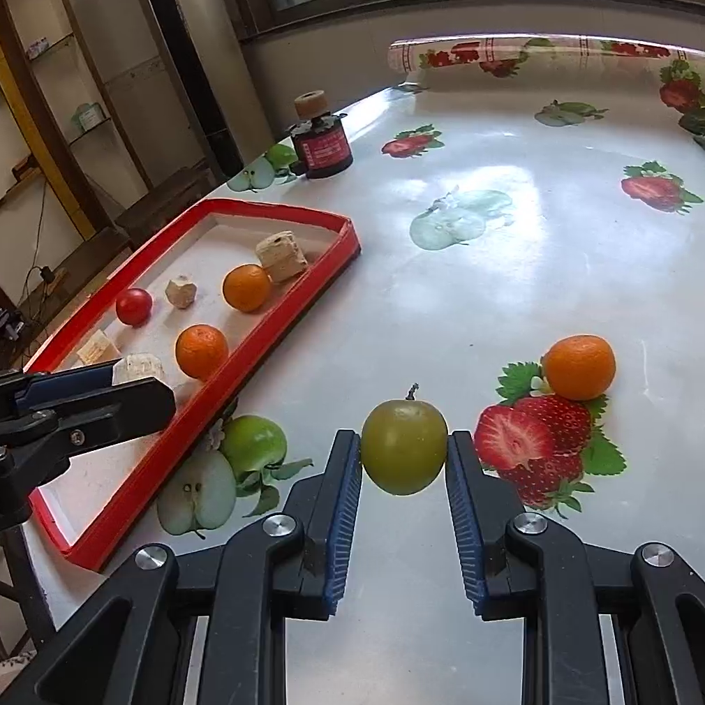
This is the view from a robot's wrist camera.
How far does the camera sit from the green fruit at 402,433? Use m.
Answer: Approximately 0.115 meters.
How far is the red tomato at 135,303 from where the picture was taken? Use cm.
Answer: 30.8 centimeters or so.
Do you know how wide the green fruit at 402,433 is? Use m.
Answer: I'd estimate 0.028 meters.
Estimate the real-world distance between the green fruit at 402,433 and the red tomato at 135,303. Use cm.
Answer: 29.8 centimeters or so.
